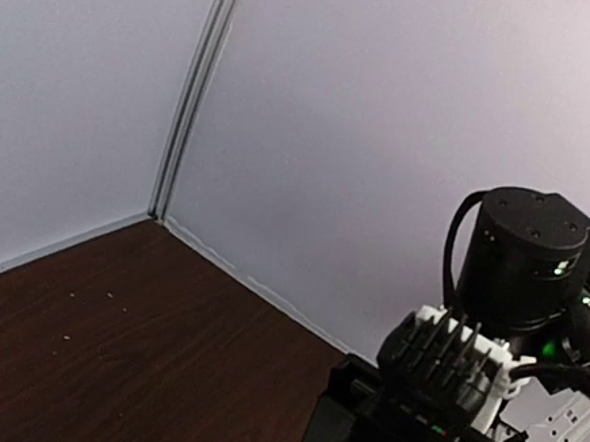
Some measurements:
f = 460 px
The distance from the camera to the spot at (524, 89) is 56.5cm.
distance from the spot at (160, 92) to the spot at (255, 187) is roughly 23.9cm
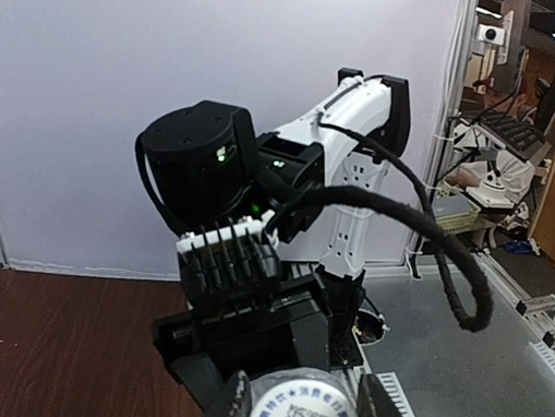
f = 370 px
The distance from the camera to the spot at (470, 11) is 59.1cm.
distance from the spot at (368, 263) to the spot at (204, 216) is roughly 69.4cm
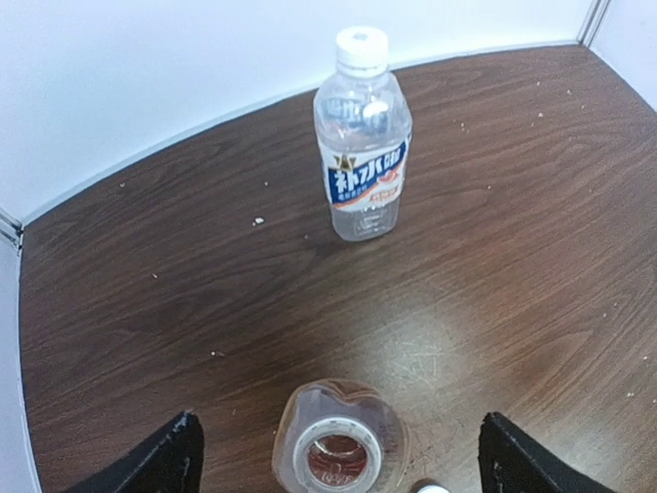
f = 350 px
The distance from the camera to the spot at (221, 310) is 31.3cm.
distance from the spot at (222, 11) to the spot at (626, 188) is roughly 56.4cm
